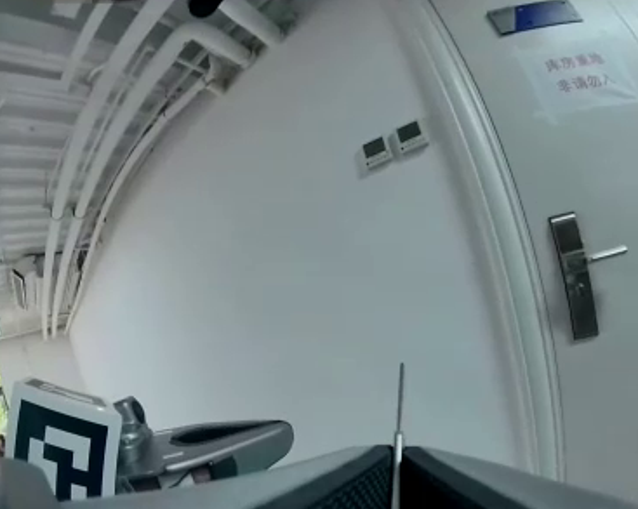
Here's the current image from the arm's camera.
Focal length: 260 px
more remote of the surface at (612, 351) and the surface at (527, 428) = the surface at (527, 428)
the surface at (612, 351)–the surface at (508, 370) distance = 0.295 m
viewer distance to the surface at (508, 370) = 0.517 m
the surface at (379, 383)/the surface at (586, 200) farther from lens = the surface at (379, 383)
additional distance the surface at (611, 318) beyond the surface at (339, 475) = 0.310 m
